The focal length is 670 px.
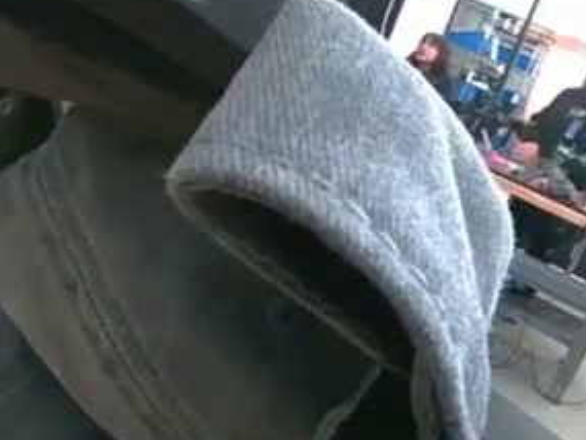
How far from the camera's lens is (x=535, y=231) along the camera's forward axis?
10.416 feet

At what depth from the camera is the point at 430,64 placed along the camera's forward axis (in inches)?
156.16

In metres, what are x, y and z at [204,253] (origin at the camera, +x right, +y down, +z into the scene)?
(-0.017, 0.007, 0.132)

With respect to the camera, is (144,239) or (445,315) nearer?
(445,315)

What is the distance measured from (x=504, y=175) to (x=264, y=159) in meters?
3.183

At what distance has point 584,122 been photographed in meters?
3.127

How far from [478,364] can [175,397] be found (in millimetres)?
66

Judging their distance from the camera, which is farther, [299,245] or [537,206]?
[537,206]

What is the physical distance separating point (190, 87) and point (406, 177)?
38 millimetres

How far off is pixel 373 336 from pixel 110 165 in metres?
0.067

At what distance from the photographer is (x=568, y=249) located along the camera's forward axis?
3052mm

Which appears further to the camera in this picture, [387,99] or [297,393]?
[297,393]

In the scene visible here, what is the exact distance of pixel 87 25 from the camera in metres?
0.113

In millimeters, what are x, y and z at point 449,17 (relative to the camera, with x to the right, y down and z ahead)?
(1067, -1364, 4547)

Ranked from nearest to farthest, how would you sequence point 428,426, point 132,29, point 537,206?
1. point 428,426
2. point 132,29
3. point 537,206

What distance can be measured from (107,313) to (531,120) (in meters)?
3.458

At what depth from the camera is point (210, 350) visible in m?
0.132

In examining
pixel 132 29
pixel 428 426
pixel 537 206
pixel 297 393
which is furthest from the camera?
pixel 537 206

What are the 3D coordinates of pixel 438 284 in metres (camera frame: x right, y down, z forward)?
(0.020, 0.009, 0.089)

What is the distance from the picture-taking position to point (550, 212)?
2992 millimetres

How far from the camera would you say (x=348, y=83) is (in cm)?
9.7

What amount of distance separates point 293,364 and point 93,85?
6.1 cm

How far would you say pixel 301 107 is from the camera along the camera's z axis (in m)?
0.093
